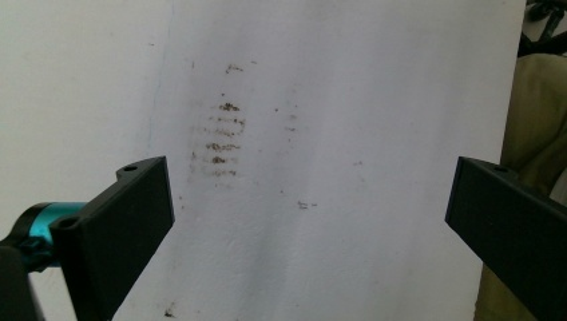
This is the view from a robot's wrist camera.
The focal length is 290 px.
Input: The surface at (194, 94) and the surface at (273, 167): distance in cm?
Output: 9
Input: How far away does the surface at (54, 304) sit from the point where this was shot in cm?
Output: 24
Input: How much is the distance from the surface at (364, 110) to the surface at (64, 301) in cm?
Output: 30
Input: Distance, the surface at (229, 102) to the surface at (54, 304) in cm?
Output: 22
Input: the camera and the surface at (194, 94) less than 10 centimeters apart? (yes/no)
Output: no
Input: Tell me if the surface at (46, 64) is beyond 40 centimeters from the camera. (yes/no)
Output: no
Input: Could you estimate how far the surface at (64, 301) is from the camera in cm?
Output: 24
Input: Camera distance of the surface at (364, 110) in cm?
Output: 25
